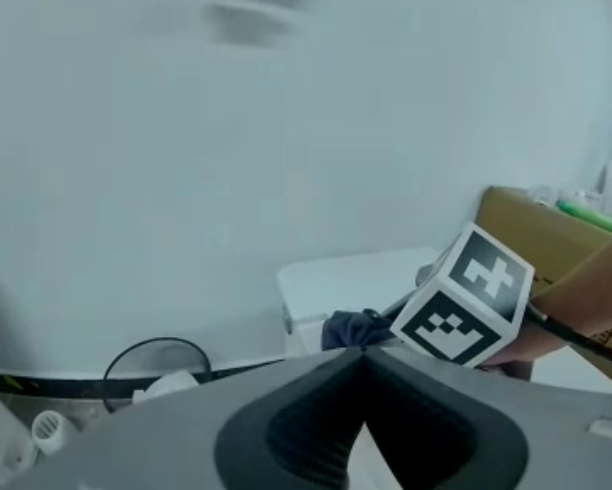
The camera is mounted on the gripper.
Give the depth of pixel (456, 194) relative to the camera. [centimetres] Roughly 68.5 centimetres
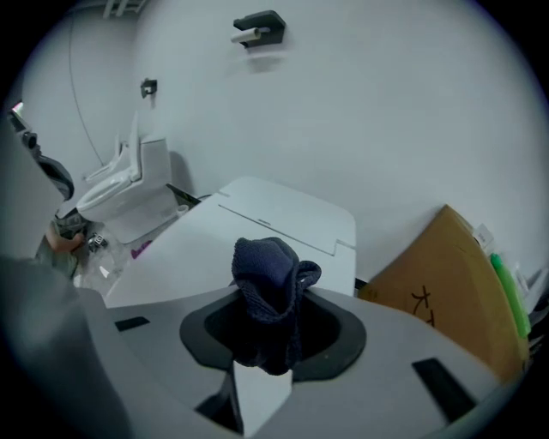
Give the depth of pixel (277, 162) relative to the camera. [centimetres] Roughly 51.5 centimetres
